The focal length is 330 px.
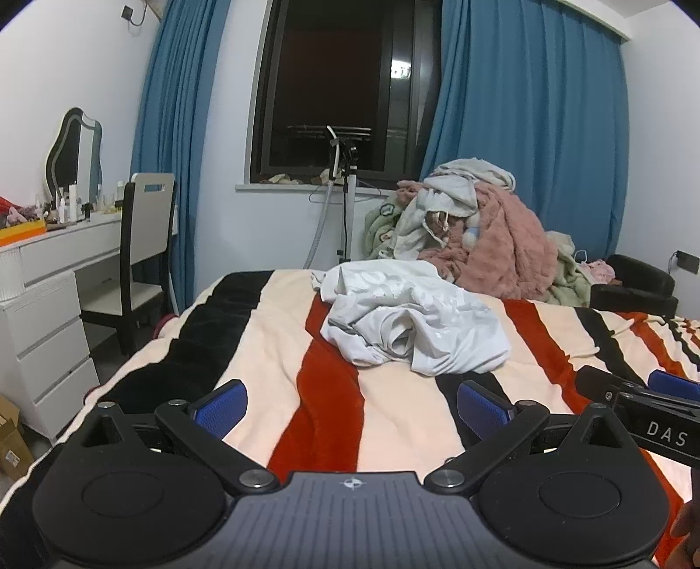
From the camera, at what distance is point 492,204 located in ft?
3.732

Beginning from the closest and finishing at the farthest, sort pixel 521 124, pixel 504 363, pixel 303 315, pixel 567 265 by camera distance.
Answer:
pixel 504 363 → pixel 303 315 → pixel 567 265 → pixel 521 124

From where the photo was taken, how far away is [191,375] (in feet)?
1.164

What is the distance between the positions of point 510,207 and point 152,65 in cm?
208.1

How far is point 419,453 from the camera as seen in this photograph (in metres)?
0.292

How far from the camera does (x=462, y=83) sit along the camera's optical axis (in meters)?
1.380

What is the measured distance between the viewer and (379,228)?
1.481 metres

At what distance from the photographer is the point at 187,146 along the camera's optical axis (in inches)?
58.46

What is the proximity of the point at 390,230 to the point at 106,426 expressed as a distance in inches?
57.01

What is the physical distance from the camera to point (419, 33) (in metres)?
1.397

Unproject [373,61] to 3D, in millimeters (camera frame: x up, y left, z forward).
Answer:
(1409, -123, 1497)

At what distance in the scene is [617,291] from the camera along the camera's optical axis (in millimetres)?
1025

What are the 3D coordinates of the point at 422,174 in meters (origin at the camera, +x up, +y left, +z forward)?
(0.663, -0.361, 1.552)

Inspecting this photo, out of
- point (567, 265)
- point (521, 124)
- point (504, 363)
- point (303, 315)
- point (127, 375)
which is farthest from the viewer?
point (521, 124)

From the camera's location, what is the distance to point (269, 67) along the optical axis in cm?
148.2

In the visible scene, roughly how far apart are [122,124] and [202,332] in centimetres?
169.8

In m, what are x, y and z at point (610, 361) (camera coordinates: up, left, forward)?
(-0.118, -0.531, 0.505)

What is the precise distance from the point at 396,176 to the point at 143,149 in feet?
4.867

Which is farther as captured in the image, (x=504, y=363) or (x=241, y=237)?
(x=241, y=237)

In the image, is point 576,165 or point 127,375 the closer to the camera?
point 127,375

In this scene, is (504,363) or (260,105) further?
(260,105)

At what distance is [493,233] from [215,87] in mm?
1674

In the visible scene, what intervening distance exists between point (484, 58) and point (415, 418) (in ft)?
6.130
